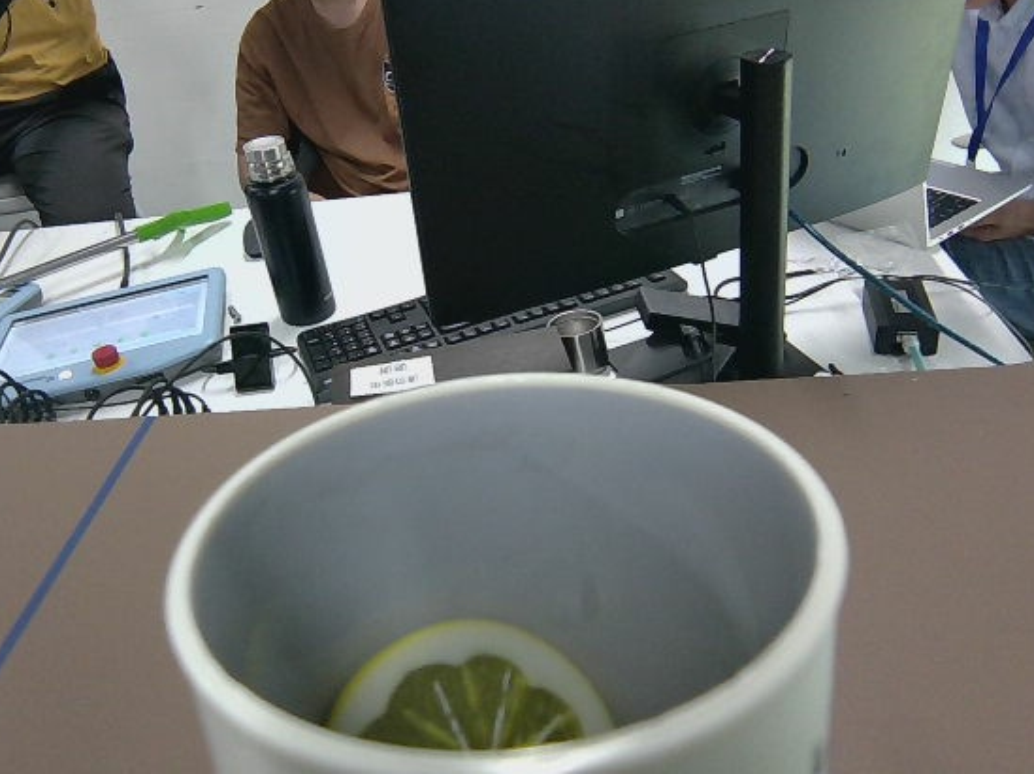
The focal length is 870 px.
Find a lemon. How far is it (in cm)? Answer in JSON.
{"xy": [458, 684], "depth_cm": 15.8}
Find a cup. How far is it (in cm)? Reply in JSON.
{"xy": [626, 520], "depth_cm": 15.8}
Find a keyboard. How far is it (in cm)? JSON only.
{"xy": [403, 326], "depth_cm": 101.0}
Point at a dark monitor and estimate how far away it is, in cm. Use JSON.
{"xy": [567, 48], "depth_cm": 66.6}
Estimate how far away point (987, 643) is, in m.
0.473
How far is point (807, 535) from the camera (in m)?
0.127
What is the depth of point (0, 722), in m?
0.521
